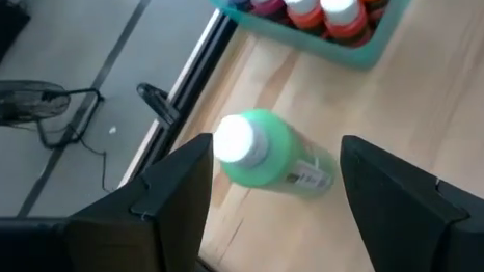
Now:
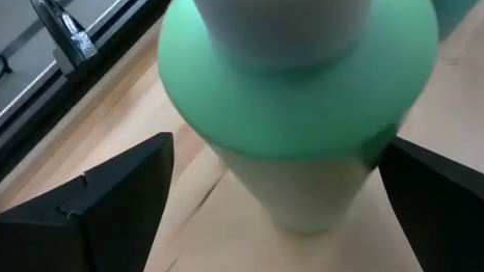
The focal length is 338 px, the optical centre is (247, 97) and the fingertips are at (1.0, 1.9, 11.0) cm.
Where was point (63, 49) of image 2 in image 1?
[161, 116]
